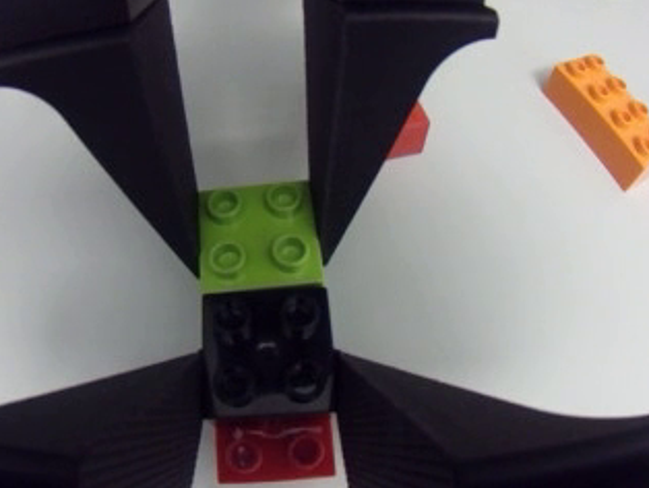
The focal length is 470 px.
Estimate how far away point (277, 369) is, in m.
0.109
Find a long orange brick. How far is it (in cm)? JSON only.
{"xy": [606, 112], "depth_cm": 16.4}
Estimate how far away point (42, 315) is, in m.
0.159
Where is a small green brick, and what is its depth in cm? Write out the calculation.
Location: (261, 253)
Edges: (201, 242), (314, 232)
Apparent size = √((314 − 201)² + (242 − 232)²) = 113 px
Physical size ≈ 3.0 cm
Depth = focal length × physical size ÷ apparent size = 470 × 3.0 ÷ 113 = 12.5 cm
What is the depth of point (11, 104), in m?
0.215
